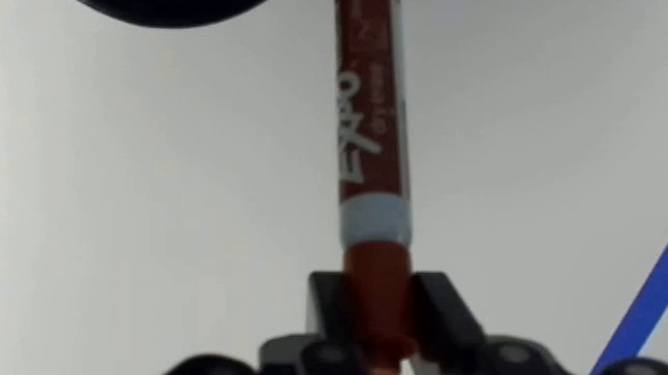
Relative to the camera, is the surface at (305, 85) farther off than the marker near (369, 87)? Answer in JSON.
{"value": true}
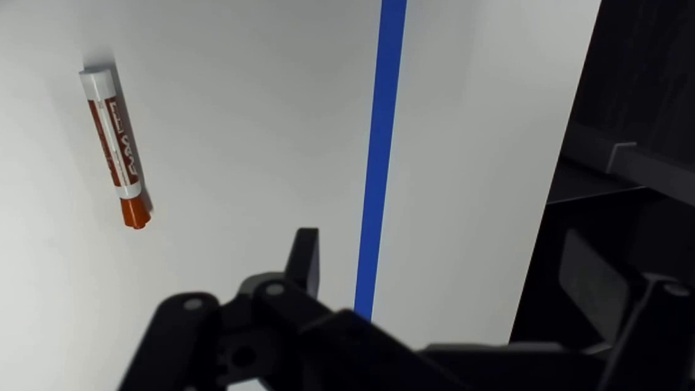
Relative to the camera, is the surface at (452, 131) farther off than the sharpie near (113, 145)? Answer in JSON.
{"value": true}
